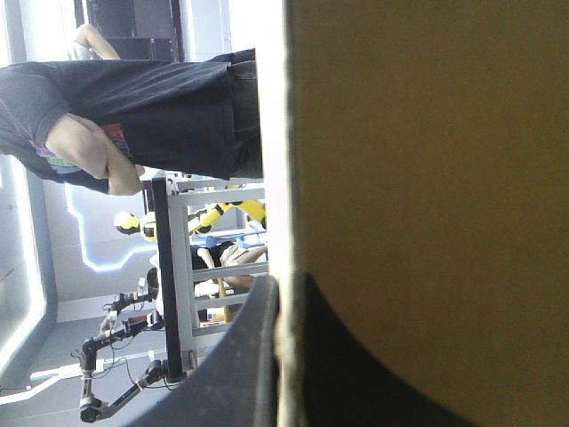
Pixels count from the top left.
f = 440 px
**Distance of the spot at (113, 237) from camera < 2.9 m?**
Nope.

**Which sits in front relative to the camera, the spot at (180, 197) or the spot at (417, 411)? Reply in plain English.**
Looks like the spot at (417, 411).

**Can you tell how far the spot at (65, 294) is from the camera? Reply in plain English.**
About 5.65 m.

